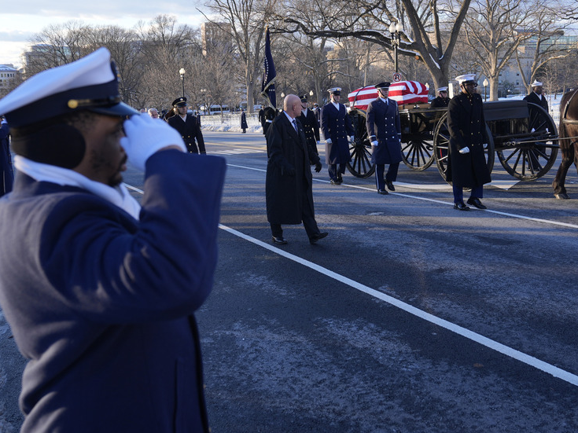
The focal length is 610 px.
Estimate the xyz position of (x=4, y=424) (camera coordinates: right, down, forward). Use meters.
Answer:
(-1.54, 1.13, 3.27)

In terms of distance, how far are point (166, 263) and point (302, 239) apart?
21.2 feet

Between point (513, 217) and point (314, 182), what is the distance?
5.23 meters

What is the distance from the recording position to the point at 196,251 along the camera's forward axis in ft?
4.00

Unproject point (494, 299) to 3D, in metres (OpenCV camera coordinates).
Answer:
(1.67, 0.68, 5.00)

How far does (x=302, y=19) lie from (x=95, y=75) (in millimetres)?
24640

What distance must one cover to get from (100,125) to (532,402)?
2.92m

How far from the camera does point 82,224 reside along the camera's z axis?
123cm

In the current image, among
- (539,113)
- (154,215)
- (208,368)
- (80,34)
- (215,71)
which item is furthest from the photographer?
(80,34)

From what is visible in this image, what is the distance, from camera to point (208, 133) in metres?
44.0

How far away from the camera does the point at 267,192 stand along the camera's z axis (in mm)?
7360

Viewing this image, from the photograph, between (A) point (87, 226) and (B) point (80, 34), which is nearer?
(A) point (87, 226)

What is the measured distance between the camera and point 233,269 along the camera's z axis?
6.35 m

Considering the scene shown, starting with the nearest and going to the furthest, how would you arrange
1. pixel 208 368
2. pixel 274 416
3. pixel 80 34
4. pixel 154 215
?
pixel 154 215 < pixel 274 416 < pixel 208 368 < pixel 80 34

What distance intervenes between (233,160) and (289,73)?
52921mm

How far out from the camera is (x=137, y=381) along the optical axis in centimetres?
137

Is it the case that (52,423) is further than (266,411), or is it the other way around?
(266,411)

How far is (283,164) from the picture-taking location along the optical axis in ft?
23.4

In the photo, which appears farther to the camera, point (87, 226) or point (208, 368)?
point (208, 368)

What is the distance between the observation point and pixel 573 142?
31.2 feet

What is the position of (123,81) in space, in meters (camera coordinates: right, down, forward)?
(-21.03, -17.23, 77.16)

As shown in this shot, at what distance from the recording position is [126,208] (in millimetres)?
1441

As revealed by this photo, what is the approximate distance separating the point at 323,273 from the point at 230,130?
4082 centimetres
